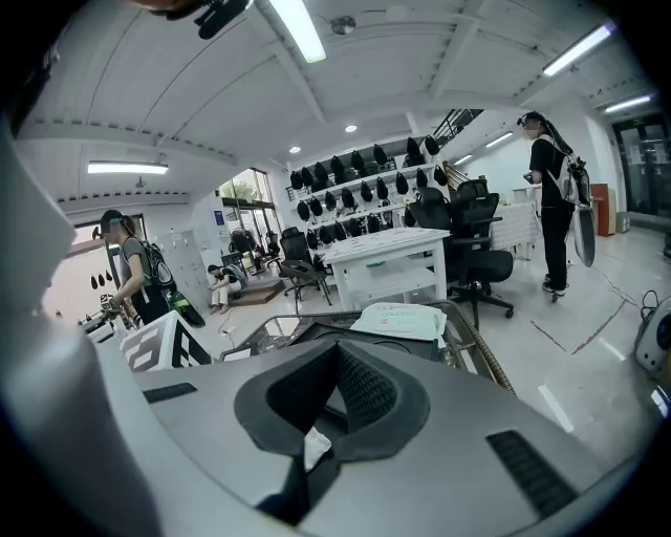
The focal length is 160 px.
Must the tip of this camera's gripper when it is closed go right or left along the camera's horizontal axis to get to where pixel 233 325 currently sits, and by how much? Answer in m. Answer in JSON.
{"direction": "left", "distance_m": 1.512}

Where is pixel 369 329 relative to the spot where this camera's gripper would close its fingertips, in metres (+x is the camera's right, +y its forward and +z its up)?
(0.079, 0.225, -0.094)

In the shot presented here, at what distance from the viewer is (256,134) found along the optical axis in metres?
2.126

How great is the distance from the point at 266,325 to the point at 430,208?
137.8cm

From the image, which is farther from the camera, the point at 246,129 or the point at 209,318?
the point at 209,318

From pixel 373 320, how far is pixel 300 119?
3.144 metres

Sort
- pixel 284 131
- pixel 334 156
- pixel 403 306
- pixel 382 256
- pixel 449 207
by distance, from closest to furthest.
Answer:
pixel 403 306
pixel 382 256
pixel 449 207
pixel 334 156
pixel 284 131

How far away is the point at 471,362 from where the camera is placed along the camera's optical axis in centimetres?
20.8

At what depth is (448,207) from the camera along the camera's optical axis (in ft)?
4.043

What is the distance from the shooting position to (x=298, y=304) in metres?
2.190

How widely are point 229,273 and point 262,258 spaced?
2.028 m

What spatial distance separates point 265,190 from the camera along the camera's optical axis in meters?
6.205

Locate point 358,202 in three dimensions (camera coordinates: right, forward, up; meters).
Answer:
(0.284, 2.043, 0.807)

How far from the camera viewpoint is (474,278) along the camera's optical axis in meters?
0.879

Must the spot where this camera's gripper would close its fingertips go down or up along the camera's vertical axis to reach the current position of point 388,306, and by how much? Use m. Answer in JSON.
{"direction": "down", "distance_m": 0.054}

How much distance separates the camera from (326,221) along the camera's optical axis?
2.072 meters

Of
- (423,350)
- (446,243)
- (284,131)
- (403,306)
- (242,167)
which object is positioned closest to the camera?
(423,350)

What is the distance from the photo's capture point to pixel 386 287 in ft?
2.561

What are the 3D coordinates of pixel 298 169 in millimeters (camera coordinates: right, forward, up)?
(-523, 1945, 1273)

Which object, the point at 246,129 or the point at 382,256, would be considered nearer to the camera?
the point at 382,256

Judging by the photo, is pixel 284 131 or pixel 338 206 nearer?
pixel 338 206

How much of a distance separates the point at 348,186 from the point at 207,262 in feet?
12.417

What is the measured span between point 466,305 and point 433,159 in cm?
177.1

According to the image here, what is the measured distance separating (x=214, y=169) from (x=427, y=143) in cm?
379.7

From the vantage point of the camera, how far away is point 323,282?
6.751 ft

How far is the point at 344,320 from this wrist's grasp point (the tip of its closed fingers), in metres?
0.368

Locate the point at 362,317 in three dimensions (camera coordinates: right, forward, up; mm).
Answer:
(63, 382, -135)
